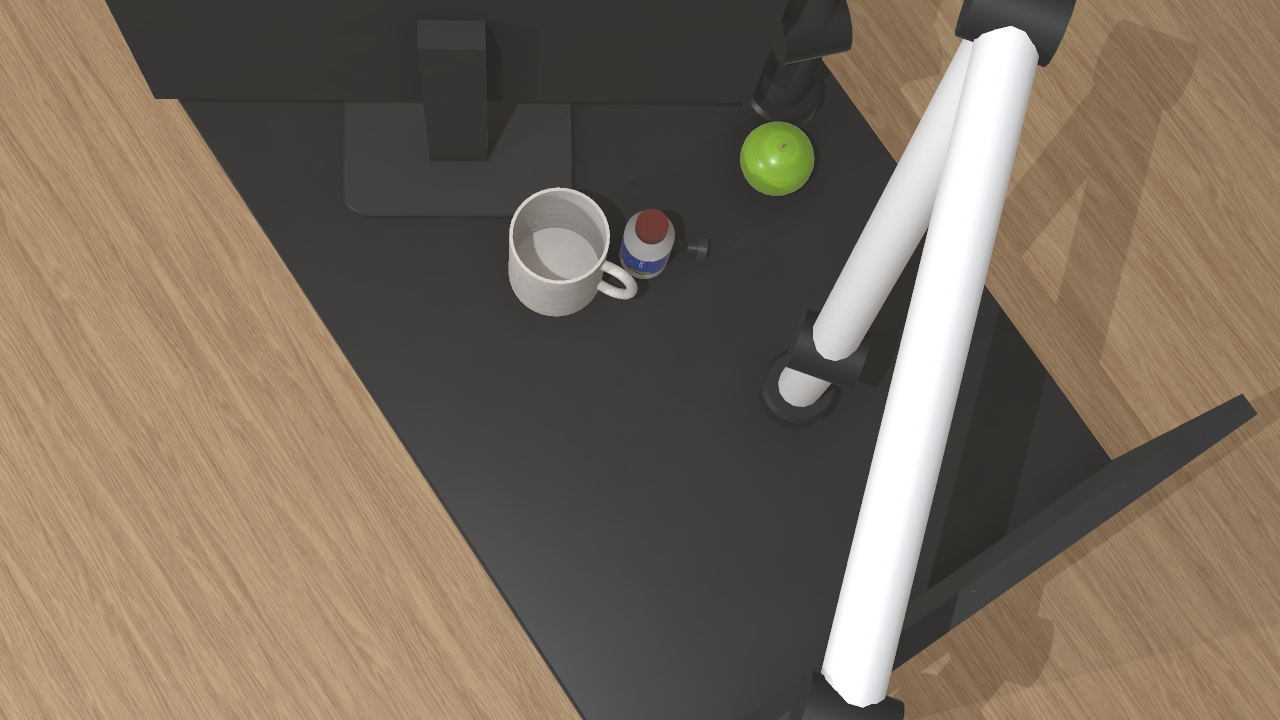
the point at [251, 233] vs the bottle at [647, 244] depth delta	3.0 ft.
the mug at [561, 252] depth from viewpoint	5.5 ft.
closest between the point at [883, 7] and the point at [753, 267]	The point at [753, 267].
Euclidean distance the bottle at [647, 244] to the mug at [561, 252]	0.4 ft.
